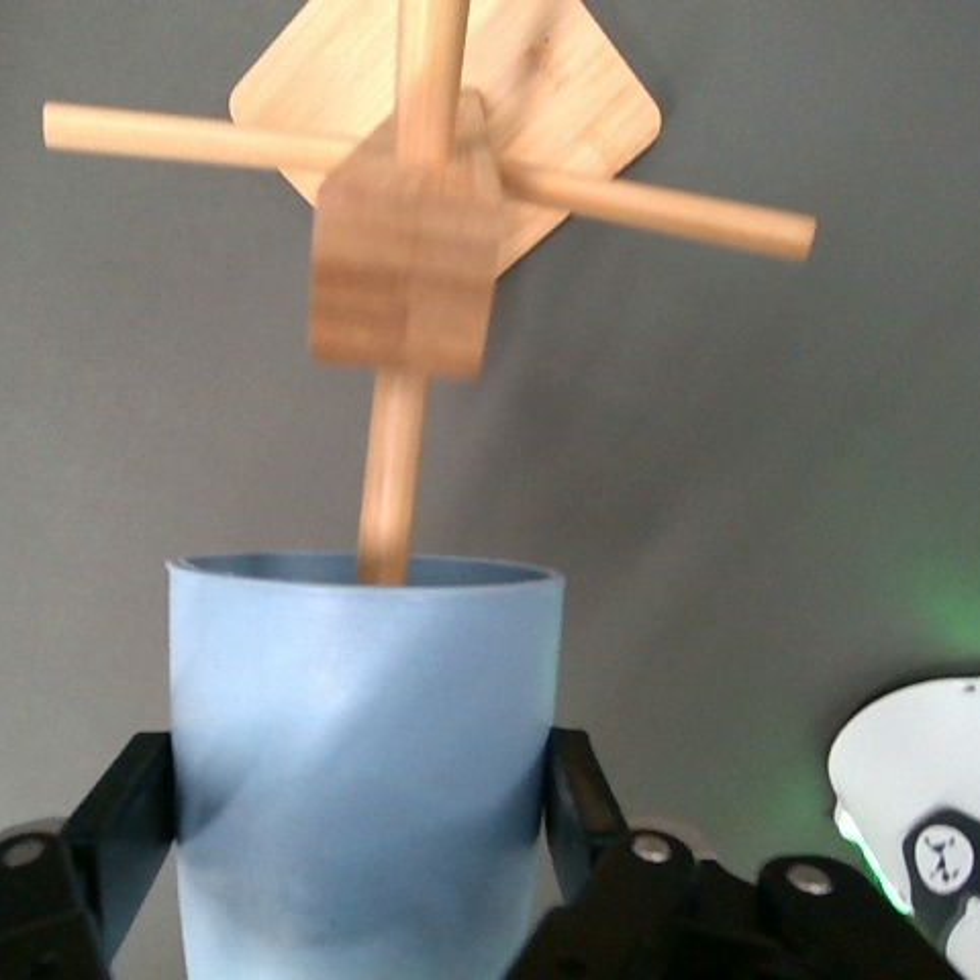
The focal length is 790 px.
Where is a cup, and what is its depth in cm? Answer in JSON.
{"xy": [360, 725], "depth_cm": 12.1}
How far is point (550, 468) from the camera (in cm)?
49.4
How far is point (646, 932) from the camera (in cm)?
9.1
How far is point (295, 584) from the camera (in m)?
0.122
